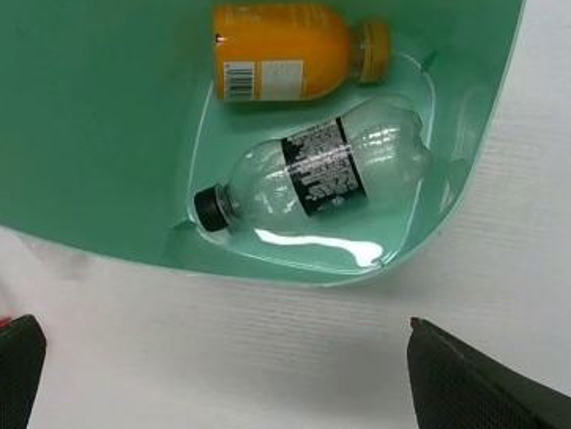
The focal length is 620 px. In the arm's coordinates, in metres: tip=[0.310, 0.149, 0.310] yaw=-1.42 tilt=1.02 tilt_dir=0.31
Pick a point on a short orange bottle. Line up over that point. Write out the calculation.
Short orange bottle: at (278, 52)
Spot straight below the gripper: (344, 329)
Error right in the picture ≈ -0.033 m
Error up in the picture ≈ 0.173 m
Picture right, in the arm's axes = (cos(yaw), sin(yaw)) = (cos(-1.42), sin(-1.42)) = (0.150, -0.989)
Picture up, in the arm's axes = (-sin(yaw), cos(yaw)) = (0.989, 0.150)
Move = error right × picture right + error up × picture up = -0.033 × (0.150, -0.989) + 0.173 × (0.989, 0.150) = (0.166, 0.059) m
Target = tip + move = (0.310, 0.149) + (0.166, 0.059) = (0.476, 0.208) m
Length of the move = √(0.166² + 0.059²) = 0.176 m
Lined up to begin with (within 0.02 m)? 0.176 ≥ 0.02, so no
